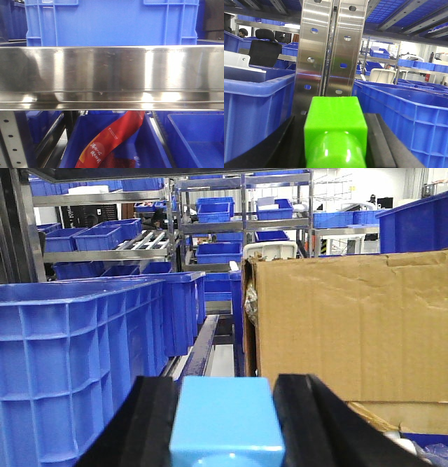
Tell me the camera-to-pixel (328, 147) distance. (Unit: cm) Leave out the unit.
7.6

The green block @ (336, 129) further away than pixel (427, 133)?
No.

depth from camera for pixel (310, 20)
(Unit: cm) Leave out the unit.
27.6

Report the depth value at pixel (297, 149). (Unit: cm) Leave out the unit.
8.5

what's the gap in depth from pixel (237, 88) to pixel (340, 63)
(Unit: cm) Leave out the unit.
9.5

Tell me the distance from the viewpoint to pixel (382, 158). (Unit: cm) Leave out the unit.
7.3

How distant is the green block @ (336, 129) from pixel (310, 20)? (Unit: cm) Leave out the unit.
22.8

